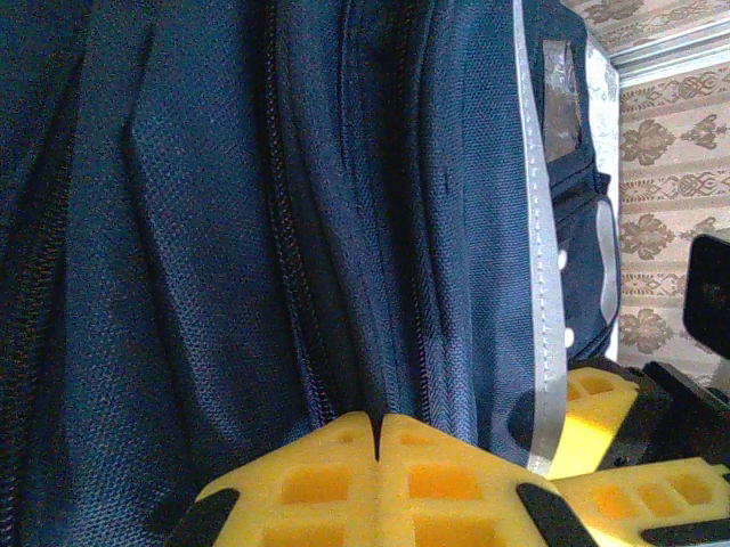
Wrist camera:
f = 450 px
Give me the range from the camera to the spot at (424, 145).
10.4 cm
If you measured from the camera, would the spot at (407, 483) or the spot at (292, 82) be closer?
the spot at (407, 483)
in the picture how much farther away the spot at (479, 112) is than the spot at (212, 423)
3.1 cm
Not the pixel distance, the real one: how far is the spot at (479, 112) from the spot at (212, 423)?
9.7 cm
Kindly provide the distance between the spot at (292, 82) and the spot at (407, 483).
7.7 cm
